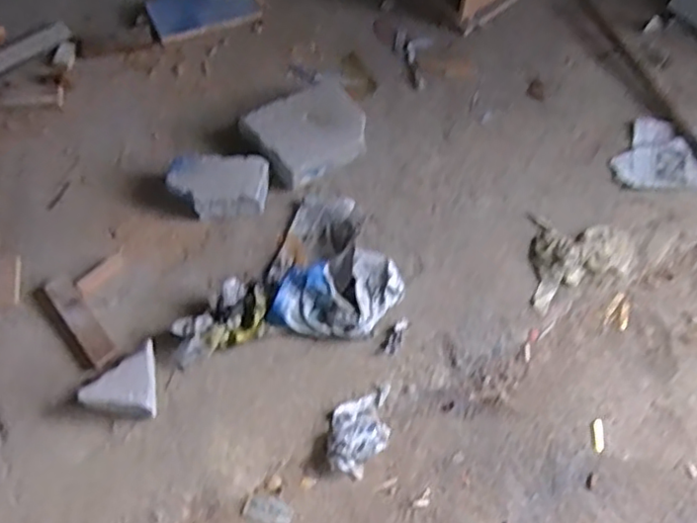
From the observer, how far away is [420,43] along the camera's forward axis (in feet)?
5.432

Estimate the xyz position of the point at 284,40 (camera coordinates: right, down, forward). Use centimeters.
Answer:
(-16.3, -56.4, 161.6)

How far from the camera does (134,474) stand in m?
1.169

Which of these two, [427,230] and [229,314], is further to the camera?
[427,230]

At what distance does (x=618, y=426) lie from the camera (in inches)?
48.95

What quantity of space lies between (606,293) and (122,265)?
3.364ft

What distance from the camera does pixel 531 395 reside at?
1272mm

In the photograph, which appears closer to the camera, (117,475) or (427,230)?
(117,475)

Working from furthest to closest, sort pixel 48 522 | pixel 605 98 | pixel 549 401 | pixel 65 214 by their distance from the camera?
pixel 605 98
pixel 65 214
pixel 549 401
pixel 48 522

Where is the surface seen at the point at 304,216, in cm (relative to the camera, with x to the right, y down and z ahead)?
(-9.4, -9.9, 138.9)

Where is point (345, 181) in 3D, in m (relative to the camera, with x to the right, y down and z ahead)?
(-0.006, -0.182, 1.446)

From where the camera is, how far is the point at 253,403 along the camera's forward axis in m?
1.215

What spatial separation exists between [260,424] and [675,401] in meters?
0.825

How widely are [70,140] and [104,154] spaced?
0.088 meters

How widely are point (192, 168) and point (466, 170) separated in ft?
2.011

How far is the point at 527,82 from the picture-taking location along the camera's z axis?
1.604m

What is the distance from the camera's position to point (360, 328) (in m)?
1.252

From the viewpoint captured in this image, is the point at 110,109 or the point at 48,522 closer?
the point at 48,522

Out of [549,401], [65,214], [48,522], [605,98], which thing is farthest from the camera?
[605,98]

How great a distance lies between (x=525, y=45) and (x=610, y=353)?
84.6 centimetres

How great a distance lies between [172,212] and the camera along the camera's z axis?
138.0 centimetres

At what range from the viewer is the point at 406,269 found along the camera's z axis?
1345mm

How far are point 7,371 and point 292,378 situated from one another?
53.5cm
